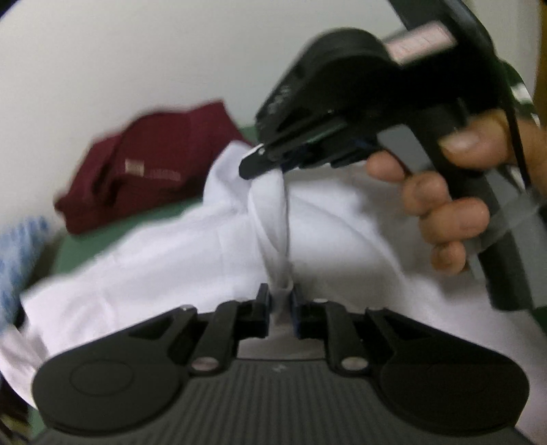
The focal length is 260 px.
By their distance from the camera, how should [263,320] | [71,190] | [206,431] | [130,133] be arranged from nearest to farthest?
[206,431] < [263,320] < [71,190] < [130,133]

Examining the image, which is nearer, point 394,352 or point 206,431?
point 206,431

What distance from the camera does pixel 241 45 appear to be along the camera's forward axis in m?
0.348

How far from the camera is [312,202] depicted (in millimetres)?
205

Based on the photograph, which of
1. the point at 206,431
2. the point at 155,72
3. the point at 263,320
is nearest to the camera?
the point at 206,431

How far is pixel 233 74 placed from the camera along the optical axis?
379mm

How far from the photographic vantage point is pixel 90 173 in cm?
22.5

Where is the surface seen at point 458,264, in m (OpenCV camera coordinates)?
(0.086, 0.017, 0.101)

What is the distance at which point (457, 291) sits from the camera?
6.03 inches

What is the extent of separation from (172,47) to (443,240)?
444 mm

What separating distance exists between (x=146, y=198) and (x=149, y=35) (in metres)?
0.283

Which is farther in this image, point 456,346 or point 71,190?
point 71,190

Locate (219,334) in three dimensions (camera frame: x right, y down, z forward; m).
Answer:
(-0.019, 0.033, 0.075)

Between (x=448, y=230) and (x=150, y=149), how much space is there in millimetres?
291

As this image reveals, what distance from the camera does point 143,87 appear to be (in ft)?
1.099

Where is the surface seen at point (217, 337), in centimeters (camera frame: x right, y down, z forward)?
(-2.0, 3.3, 7.4)

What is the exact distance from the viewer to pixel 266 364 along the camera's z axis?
2.37 inches

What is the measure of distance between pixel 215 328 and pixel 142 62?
0.433m

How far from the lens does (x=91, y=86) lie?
29.1cm

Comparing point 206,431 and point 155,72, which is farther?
point 155,72

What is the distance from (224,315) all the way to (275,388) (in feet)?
0.144

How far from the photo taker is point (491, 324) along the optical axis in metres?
0.132

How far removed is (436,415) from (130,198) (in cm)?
30.3
